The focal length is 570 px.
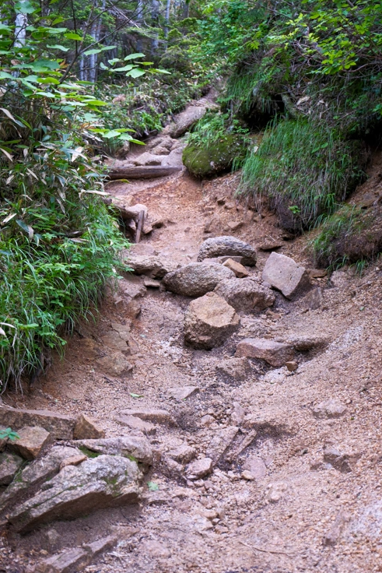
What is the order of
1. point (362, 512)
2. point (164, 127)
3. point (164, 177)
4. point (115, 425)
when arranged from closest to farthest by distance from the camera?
point (362, 512) < point (115, 425) < point (164, 177) < point (164, 127)

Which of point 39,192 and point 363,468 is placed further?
point 39,192

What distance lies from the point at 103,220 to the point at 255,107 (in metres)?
3.83

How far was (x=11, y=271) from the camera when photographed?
3776 mm

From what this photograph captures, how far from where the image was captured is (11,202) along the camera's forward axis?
4.18m

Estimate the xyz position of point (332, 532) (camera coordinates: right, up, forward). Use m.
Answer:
(0.68, -1.18, 2.72)

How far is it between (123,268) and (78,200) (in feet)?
2.41

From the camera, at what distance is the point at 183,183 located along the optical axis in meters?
8.46

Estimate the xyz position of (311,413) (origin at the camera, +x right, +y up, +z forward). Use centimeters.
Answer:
(80, -84, 379)

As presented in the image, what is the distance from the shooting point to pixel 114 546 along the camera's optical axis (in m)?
2.85

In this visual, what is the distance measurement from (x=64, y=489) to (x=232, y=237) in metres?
4.02

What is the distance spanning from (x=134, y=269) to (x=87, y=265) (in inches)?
57.6

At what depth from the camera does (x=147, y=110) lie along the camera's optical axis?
11.3 meters

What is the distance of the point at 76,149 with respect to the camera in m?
4.65

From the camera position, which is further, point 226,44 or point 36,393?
point 226,44

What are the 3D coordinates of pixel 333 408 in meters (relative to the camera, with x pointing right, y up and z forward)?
(0.92, -0.78, 3.68)

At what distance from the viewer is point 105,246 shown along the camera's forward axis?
470 centimetres

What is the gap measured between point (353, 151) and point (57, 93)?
3490 mm

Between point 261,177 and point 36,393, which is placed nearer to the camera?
point 36,393

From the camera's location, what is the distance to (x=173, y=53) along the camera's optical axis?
1318 cm

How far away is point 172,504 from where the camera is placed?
3211mm

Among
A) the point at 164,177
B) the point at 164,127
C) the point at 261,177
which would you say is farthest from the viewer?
the point at 164,127

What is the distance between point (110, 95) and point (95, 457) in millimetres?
9452
